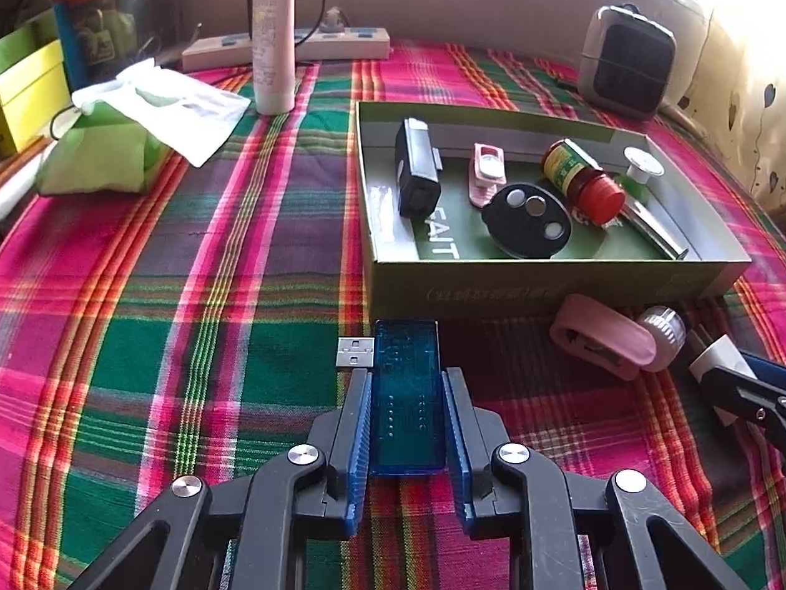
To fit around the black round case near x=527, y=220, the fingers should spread 0.045 metres.
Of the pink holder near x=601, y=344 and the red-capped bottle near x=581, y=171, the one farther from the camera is the red-capped bottle.
